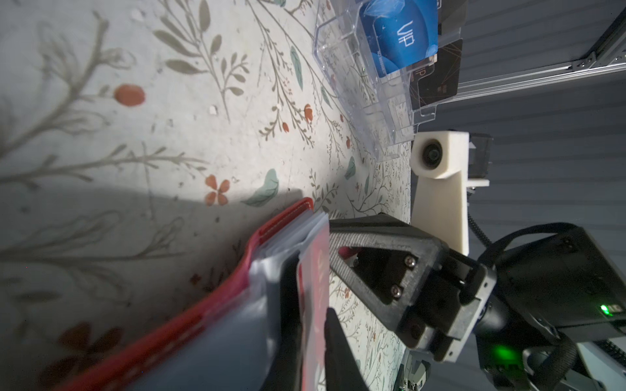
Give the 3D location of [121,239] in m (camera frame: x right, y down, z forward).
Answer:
(-0.054, 0.012, 0.062)

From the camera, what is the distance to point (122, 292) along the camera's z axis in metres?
0.062

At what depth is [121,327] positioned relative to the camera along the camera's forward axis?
0.062 meters

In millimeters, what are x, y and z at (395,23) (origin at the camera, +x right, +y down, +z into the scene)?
(66, -129, 176)

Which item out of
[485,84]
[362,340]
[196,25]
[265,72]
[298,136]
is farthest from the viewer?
[485,84]

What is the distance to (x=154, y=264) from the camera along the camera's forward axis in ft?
0.227

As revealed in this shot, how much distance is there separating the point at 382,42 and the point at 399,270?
176 millimetres

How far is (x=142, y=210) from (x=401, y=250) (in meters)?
0.132

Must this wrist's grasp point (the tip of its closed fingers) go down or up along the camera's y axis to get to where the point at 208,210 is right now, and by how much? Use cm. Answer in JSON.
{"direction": "up", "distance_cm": 4.5}

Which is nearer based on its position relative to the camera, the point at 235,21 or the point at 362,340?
the point at 235,21

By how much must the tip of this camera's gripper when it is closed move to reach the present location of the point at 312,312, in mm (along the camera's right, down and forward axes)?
(0, -1, 4)

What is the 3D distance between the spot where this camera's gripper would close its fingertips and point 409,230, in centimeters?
8.3

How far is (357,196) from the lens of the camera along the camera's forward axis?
0.245 metres

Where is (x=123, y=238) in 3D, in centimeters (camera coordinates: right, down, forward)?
(-5.4, 1.1, 6.2)

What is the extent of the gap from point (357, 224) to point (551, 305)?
14.6 cm

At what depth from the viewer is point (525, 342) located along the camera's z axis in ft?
0.597

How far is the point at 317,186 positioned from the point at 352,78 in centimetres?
12.9

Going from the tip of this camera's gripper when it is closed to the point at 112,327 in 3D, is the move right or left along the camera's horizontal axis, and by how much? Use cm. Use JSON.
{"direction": "left", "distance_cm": 5.5}

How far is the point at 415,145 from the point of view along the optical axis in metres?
0.169

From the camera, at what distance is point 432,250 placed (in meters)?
0.138

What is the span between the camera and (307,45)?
14.9 cm

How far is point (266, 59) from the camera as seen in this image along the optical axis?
0.114 m

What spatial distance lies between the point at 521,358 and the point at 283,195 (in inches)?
9.15

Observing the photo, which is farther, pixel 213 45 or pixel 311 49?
pixel 311 49

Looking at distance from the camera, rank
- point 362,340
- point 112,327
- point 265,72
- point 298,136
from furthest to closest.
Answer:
point 362,340 > point 298,136 > point 265,72 > point 112,327

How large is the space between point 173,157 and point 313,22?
0.141m
